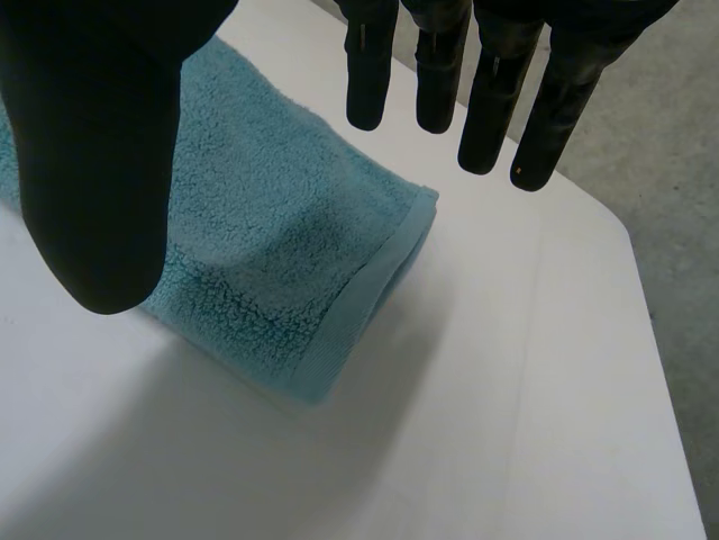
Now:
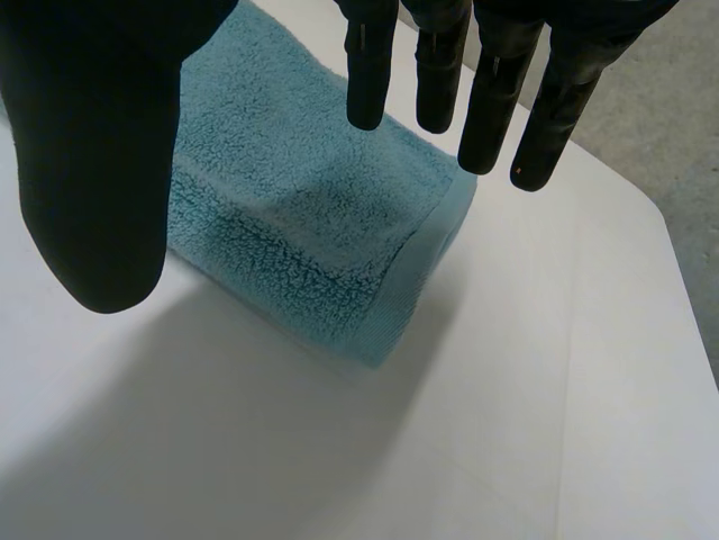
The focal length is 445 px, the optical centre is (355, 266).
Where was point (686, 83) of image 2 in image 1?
[646, 106]
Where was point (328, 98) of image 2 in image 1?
[286, 130]
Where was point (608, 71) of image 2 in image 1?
hidden
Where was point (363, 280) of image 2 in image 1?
[301, 321]
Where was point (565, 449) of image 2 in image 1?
[511, 479]
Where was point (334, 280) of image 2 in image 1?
[272, 322]
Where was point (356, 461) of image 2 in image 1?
[294, 503]
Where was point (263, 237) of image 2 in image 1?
[204, 280]
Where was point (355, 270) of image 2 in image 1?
[294, 311]
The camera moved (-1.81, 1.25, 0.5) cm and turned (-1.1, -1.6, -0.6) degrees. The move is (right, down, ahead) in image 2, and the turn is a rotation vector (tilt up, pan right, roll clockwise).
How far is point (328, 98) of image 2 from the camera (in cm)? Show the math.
In image 1: (286, 130)
Lens distortion: small
Corrected for the turn = (286, 130) rotated by (1.1, 1.6, 0.6) degrees = (300, 120)
Parallax in x = 300 - 328 = -28 px
Pixels from centre = 300 - 355 = -55 px
Depth = (focal length * move right - pixels from centre * move ahead) / parallax = (445 * (-1.81) - (-55) * 0.5) / (-28) = (-805.45 - (-27.5)) / (-28) = -777.95 / (-28) = 27.8 cm
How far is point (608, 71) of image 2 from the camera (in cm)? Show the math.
In image 1: hidden, so can't triangulate
Depth: about 53.6 cm
